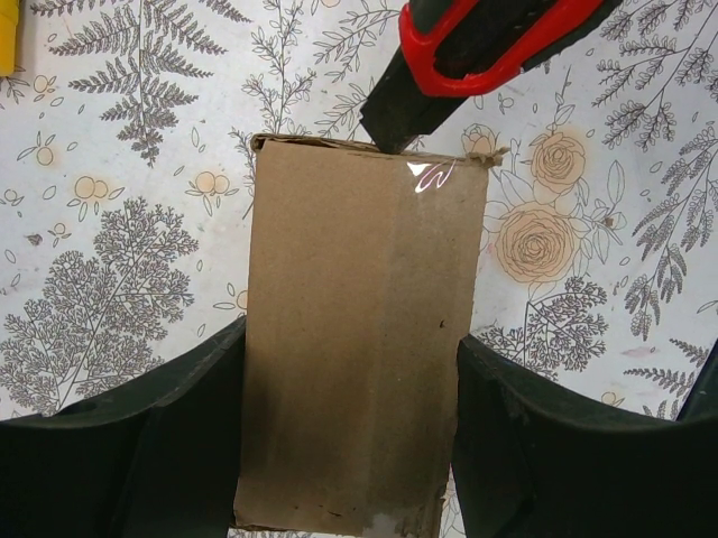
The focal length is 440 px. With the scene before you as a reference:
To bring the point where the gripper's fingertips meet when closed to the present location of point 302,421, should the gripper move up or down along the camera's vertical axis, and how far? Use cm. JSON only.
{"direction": "down", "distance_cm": 2.2}

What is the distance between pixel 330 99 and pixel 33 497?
195 mm

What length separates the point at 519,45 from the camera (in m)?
0.085

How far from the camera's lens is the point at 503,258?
0.714ft

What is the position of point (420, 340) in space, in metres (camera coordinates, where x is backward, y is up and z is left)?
(-0.117, -0.018, -0.019)

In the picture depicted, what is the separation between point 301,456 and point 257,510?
0.068ft

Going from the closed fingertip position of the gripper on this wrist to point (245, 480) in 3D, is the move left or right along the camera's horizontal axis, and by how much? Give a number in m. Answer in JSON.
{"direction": "left", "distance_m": 0.028}

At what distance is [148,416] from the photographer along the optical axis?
6.9 centimetres

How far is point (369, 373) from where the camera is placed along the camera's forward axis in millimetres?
117

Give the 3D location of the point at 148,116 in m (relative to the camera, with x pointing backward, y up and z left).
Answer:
(-0.210, 0.075, 0.097)

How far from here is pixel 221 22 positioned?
20.5cm

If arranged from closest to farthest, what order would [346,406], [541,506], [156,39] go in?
[541,506], [346,406], [156,39]

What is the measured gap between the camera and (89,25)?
0.205 m

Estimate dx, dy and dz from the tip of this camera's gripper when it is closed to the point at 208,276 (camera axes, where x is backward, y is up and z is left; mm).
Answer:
(-70, 16, 69)

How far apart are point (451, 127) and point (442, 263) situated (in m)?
0.119

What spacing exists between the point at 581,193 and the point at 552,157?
0.075 ft

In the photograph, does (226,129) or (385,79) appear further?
(226,129)

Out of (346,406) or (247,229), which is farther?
(247,229)

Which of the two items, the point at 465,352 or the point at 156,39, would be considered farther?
the point at 156,39

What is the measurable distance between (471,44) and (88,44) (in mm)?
202

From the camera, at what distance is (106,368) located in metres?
0.225

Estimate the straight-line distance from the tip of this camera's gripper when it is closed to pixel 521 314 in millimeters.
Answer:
113

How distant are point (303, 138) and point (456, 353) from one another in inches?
2.74

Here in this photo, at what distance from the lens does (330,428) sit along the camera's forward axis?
0.119 metres

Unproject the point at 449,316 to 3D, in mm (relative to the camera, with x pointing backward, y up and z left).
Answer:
(-117, -12, -26)

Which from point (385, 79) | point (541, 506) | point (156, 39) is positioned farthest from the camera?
point (156, 39)

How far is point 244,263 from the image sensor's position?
218 mm
